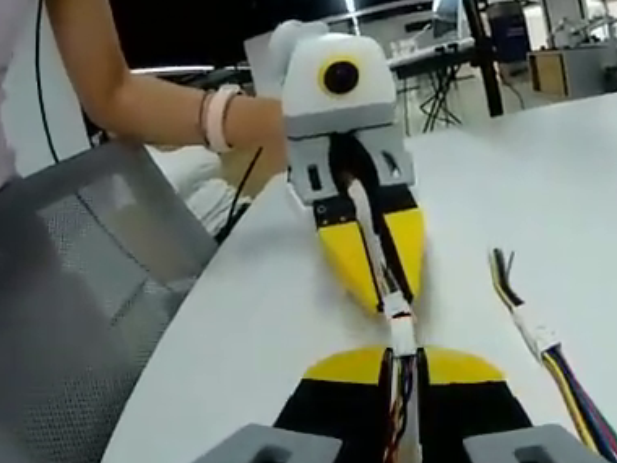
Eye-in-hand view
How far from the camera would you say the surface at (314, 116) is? 21.6 centimeters
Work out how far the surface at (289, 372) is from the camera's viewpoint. 17.8 centimeters
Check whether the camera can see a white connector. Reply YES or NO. YES
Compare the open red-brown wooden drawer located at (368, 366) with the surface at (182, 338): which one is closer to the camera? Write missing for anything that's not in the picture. missing
